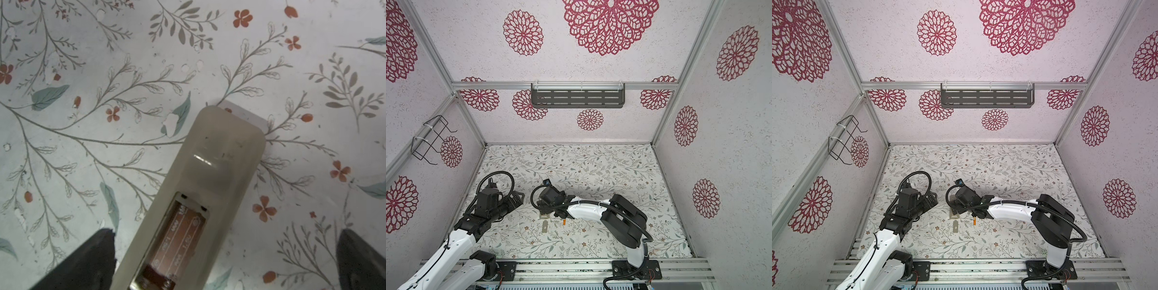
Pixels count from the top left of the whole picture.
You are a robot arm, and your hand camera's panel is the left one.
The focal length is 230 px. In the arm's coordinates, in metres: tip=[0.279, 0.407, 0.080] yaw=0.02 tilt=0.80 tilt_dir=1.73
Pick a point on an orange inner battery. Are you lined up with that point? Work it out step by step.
Orange inner battery: pixel (181, 242)
Where the gripper would land if it went straight down: (236, 225)
Offset right in the picture ≈ -0.030 m
Offset up in the picture ≈ -0.007 m
Picture right, in the arm's axes = (cos(yaw), sin(yaw)) = (cos(0.02), sin(0.02)) = (1.000, 0.020)
Picture up, in the arm's axes = (-sin(yaw), cos(yaw)) = (-0.020, 1.000)
Move = offset right * picture right + offset up * picture up = -0.030 * (1.000, 0.020) + (-0.007) * (-0.020, 1.000) = (-0.030, -0.008) m
Target = tip + move = (0.279, 0.407) + (-0.030, -0.008) = (0.249, 0.399) m
Length of the move = sqrt((-0.030)^2 + (-0.008)^2) = 0.031 m
Lined up (within 0.02 m)? 0.031 >= 0.02, so no
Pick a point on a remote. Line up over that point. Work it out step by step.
Remote: pixel (202, 196)
Where the gripper would land if it went straight down: (236, 225)
Offset right in the picture ≈ -0.018 m
Offset up in the picture ≈ 0.016 m
Picture right, in the arm's axes = (cos(yaw), sin(yaw)) = (cos(0.02), sin(0.02)) = (1.000, 0.020)
Picture up, in the arm's axes = (-sin(yaw), cos(yaw)) = (-0.020, 1.000)
Move = offset right * picture right + offset up * picture up = -0.018 * (1.000, 0.020) + 0.016 * (-0.020, 1.000) = (-0.018, 0.016) m
Target = tip + move = (0.279, 0.407) + (-0.018, 0.016) = (0.261, 0.423) m
Length of the move = sqrt((-0.018)^2 + 0.016^2) = 0.024 m
Lined up before the move (within 0.02 m)? 0.024 >= 0.02, so no
